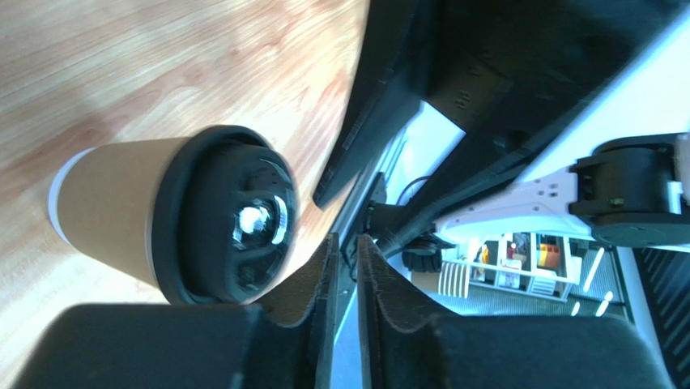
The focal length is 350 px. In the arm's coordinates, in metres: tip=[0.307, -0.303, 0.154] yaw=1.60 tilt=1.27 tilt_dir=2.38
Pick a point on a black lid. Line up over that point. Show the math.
Black lid: at (226, 202)
Going straight down, the gripper lands at: (271, 230)
Error right in the picture ≈ -0.031 m
Error up in the picture ≈ 0.018 m
Picture right, in the arm's axes = (cos(yaw), sin(yaw)) = (cos(1.60), sin(1.60)) = (-0.029, 1.000)
Picture up, in the arm's axes = (-sin(yaw), cos(yaw)) = (-1.000, -0.029)
Move = error right × picture right + error up × picture up = -0.031 × (-0.029, 1.000) + 0.018 × (-1.000, -0.029) = (-0.017, -0.032) m
Target = tip + move = (0.307, -0.303) + (-0.017, -0.032) = (0.290, -0.335) m
Distance to move = √((-0.017)² + (-0.032)²) = 0.036 m
Lined up to begin with (within 0.02 m)? 0.036 ≥ 0.02, so no
